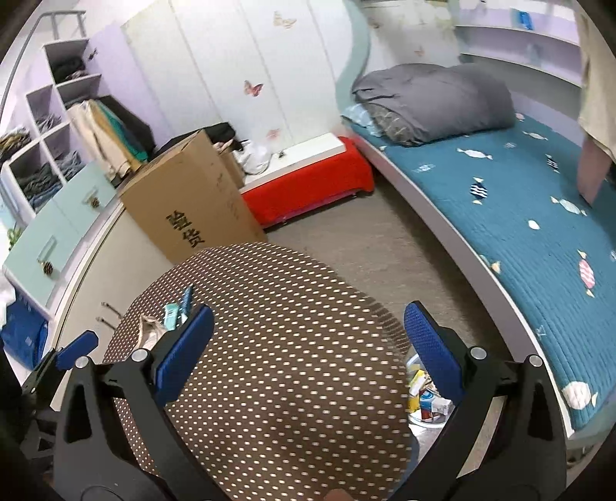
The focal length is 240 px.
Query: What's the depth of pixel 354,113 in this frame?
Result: Approx. 1374mm.
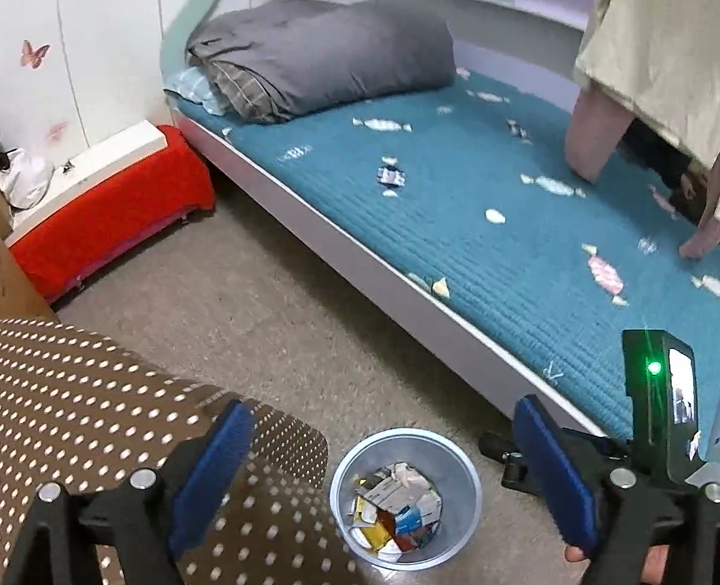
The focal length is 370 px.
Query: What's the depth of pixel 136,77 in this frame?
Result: Approx. 1078mm.
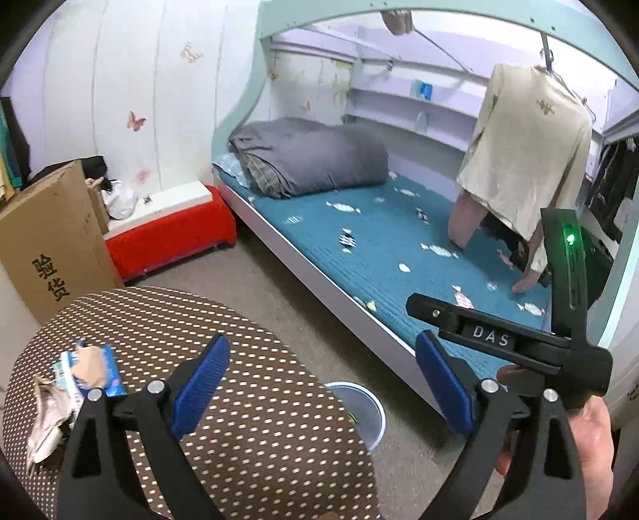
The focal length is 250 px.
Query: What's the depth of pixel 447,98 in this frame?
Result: Approx. 1193mm.
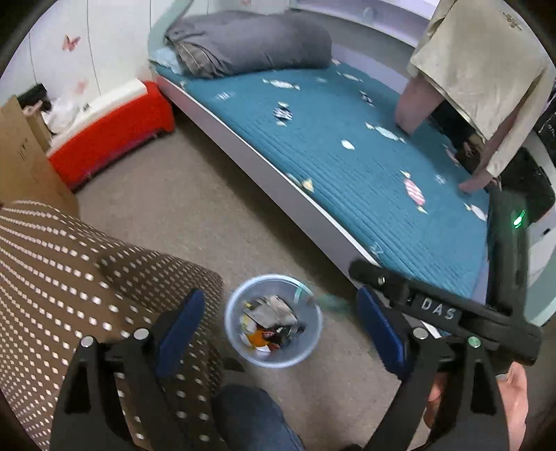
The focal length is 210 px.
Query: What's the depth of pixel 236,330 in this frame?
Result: Approx. 623mm.
